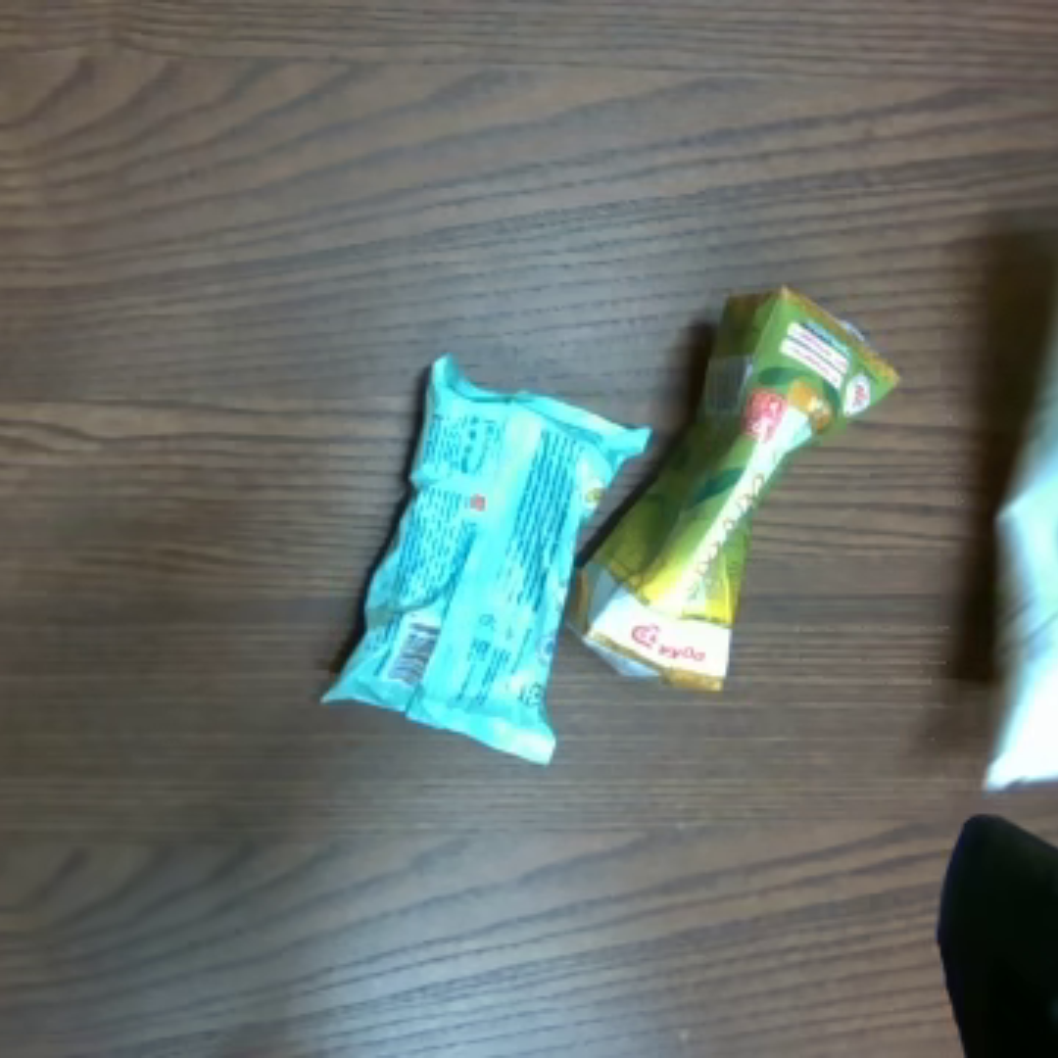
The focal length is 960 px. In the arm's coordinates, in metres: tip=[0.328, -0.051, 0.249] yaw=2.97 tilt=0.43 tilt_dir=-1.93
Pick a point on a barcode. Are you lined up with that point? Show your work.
Barcode: pixel (418, 633)
Spot straight below the gripper: (362, 604)
Error right in the image ≈ 0.019 m
Error up in the image ≈ -0.009 m
Image right, in the arm's axes = (cos(yaw), sin(yaw)) = (cos(2.97), sin(2.97)) = (-0.985, 0.171)
Image up, in the arm's axes = (-sin(yaw), cos(yaw)) = (-0.171, -0.985)
Move = error right × image right + error up × image up = 0.019 × (-0.985, 0.171) + (-0.009) × (-0.171, -0.985) = (-0.017, 0.012) m
New position = tip + move = (0.328, -0.051) + (-0.017, 0.012) = (0.311, -0.039) m
Length of the move = √((-0.017)² + 0.012²) = 0.021 m
Lined up (within 0.02 m)? 0.021 ≥ 0.02, so no
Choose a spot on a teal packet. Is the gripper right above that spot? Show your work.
Teal packet: pixel (518, 459)
Spot straight below the gripper: (362, 604)
Error right in the image ≈ 0.052 m
Error up in the image ≈ 0.051 m
Image right, in the arm's axes = (cos(yaw), sin(yaw)) = (cos(2.97), sin(2.97)) = (-0.985, 0.171)
Image up, in the arm's axes = (-sin(yaw), cos(yaw)) = (-0.171, -0.985)
Move = error right × image right + error up × image up = 0.052 × (-0.985, 0.171) + 0.051 × (-0.171, -0.985) = (-0.060, -0.041) m
New position = tip + move = (0.328, -0.051) + (-0.060, -0.041) = (0.268, -0.092) m
Length of the move = √((-0.060)² + (-0.041)²) = 0.073 m
Lined up (within 0.02 m)? 0.073 ≥ 0.02, so no
